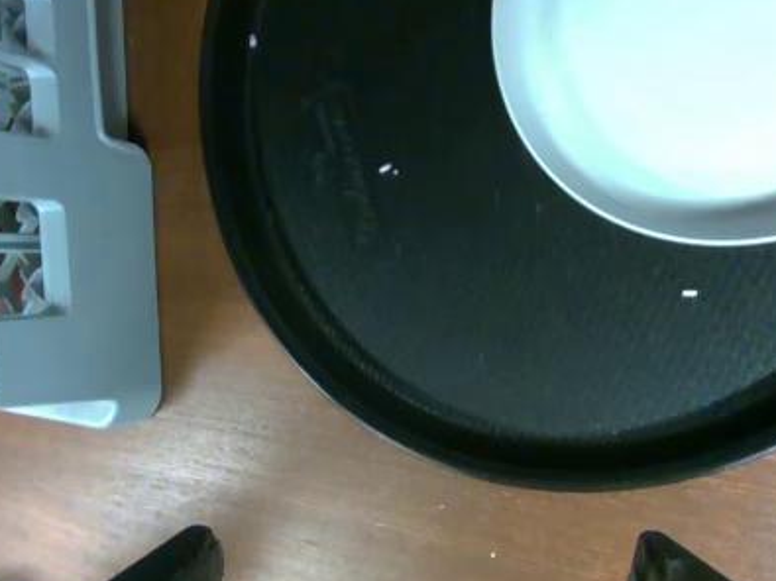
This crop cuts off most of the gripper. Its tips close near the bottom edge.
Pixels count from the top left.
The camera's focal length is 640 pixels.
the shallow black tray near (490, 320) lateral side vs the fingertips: right
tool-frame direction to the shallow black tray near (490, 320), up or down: down
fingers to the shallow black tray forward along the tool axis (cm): 20.5
